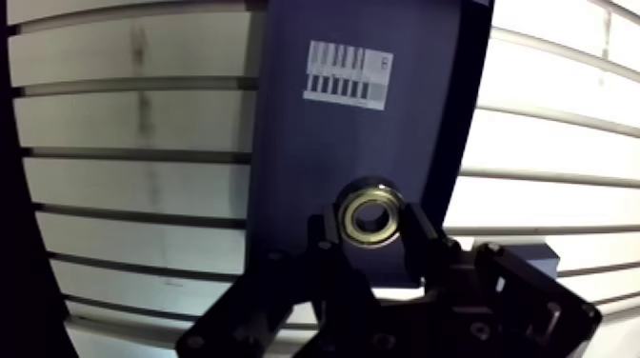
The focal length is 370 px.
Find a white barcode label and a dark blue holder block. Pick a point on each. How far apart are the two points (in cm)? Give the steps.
White barcode label: pixel (348, 74), depth ≈ 21.2 cm
Dark blue holder block: pixel (362, 124), depth ≈ 22.4 cm
Difference across the image ≈ 3.0 cm
Depth difference = 22.4 - 21.2 = 1.2 cm
Total distance = √(difference across the image² + depth difference²) = √(3.0² + 1.2²) = 3.2 cm
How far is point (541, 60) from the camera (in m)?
0.21
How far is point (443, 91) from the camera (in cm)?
21.5
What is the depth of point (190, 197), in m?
0.25
